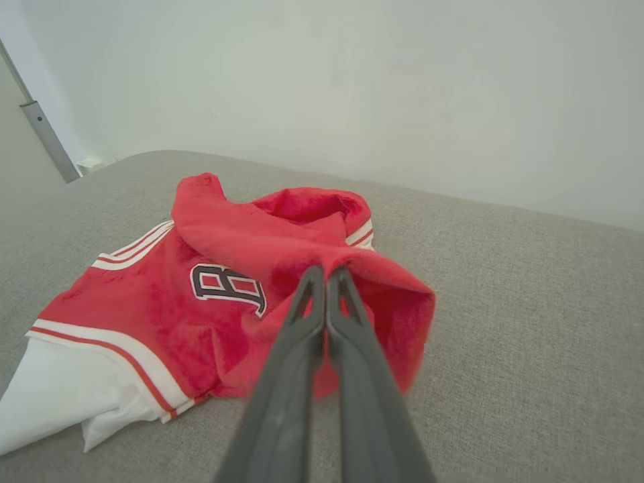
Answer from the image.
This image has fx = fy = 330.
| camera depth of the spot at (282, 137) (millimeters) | 615 |
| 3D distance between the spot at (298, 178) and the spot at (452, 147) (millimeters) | 231 |
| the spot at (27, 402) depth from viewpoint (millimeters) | 190 |
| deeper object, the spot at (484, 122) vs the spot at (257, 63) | spot at (257, 63) |
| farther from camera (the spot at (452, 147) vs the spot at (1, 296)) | spot at (452, 147) |
